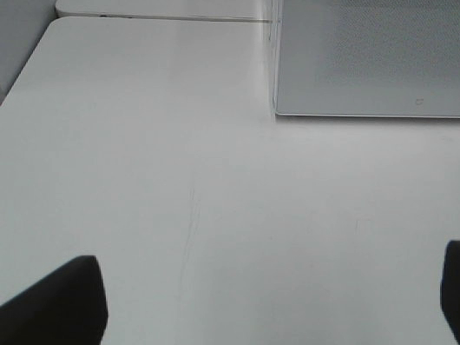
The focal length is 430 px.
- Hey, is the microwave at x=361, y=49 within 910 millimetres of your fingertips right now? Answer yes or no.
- Yes.
